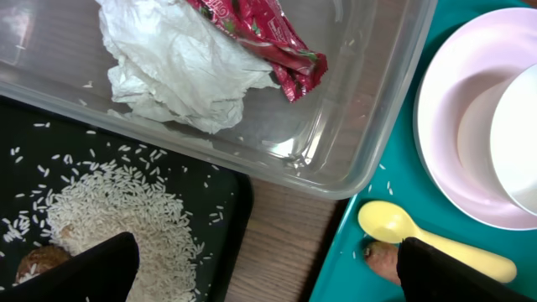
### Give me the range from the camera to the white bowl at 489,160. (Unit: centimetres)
19.6cm from the camera.

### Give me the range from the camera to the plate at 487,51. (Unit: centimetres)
23.3cm from the camera.

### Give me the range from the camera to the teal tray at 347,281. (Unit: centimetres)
23.5cm from the camera.

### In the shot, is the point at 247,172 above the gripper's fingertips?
Yes.

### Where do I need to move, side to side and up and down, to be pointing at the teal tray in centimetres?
6.8cm right and 13.2cm down, roughly.

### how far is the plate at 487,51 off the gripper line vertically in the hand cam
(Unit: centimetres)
The plate at 487,51 is 4.8cm up.

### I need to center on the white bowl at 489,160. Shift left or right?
Hmm, right.

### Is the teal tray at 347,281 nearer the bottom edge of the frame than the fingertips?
Yes.

